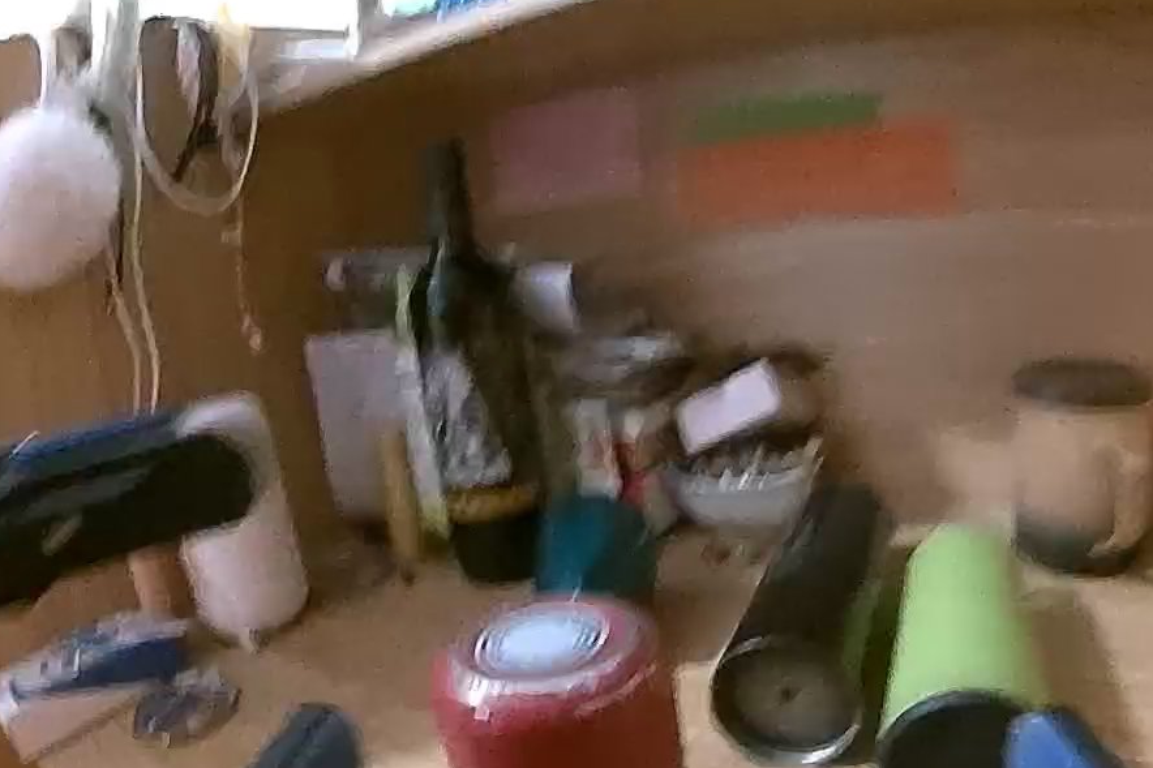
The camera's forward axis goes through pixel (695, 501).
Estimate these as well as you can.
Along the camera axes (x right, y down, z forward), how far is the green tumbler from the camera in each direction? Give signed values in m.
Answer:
(0.097, 0.065, 0.265)
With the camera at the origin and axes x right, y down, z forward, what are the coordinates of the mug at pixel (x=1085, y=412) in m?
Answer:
(0.224, -0.045, 0.410)
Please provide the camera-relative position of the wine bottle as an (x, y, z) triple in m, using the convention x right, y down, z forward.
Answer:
(-0.139, -0.114, 0.486)
